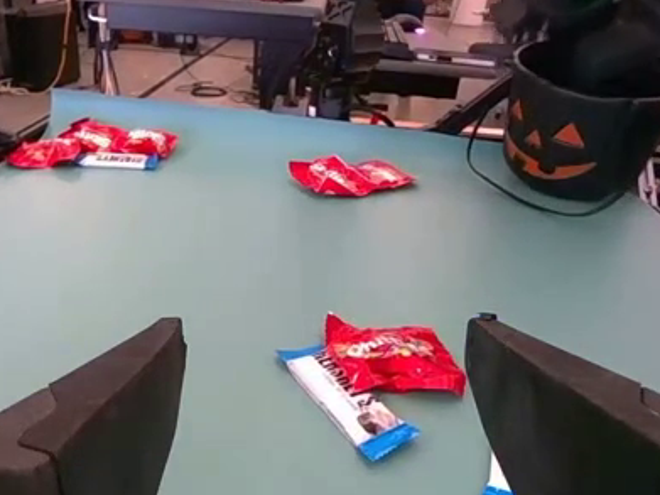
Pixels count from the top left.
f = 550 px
The red packet located at 392,355 or point 146,279, farther from camera? -> point 146,279
How far does the blue-and-white bar located at 345,404 lie from the point of view of this shot? Report lengths in cm. -> 30.2 cm
Find the green table. Give the pixel, then the depth in cm. -> 157,257, 42.7 cm
